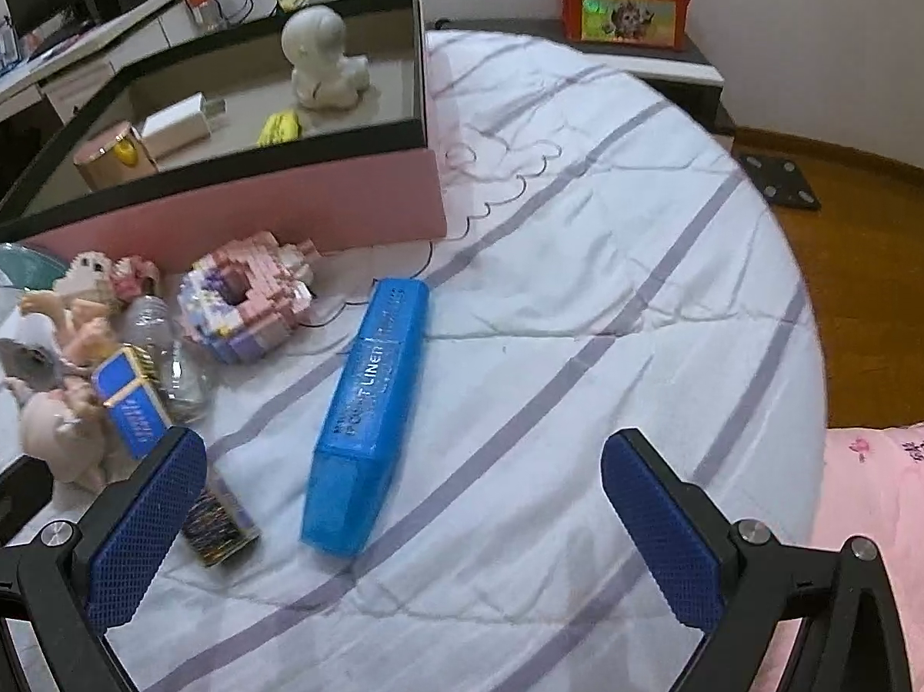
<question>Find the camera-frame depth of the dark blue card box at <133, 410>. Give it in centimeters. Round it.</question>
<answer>14 centimeters</answer>
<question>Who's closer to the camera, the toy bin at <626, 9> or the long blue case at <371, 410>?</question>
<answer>the long blue case</answer>
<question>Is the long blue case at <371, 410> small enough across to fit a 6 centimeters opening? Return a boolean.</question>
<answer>true</answer>
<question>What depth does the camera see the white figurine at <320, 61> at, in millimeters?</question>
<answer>270 millimeters</answer>
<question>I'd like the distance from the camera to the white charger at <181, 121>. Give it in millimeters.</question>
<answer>298 millimeters</answer>
